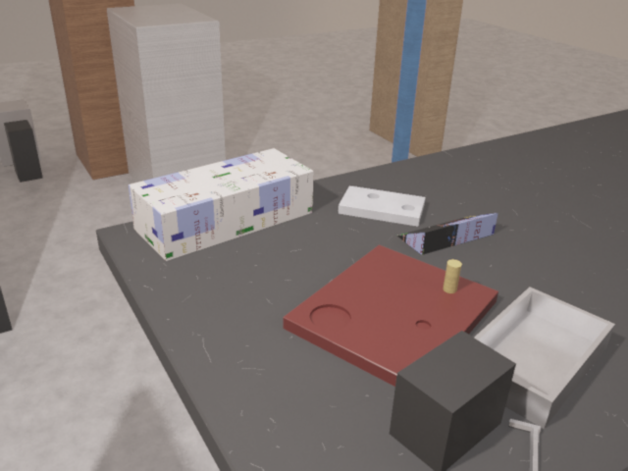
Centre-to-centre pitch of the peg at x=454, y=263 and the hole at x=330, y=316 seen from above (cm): 12 cm
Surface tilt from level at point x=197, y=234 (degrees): 90°
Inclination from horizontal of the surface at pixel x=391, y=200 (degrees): 0°
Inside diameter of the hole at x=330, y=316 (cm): 4 cm
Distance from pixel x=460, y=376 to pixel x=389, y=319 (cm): 13 cm
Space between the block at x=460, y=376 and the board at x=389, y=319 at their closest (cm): 1 cm
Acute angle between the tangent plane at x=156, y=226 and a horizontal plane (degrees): 90°
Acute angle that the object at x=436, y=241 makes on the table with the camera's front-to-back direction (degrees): 61°
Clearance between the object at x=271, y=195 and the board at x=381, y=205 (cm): 3 cm
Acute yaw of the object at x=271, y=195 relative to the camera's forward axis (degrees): 52°
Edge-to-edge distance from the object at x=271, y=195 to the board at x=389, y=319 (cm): 12 cm
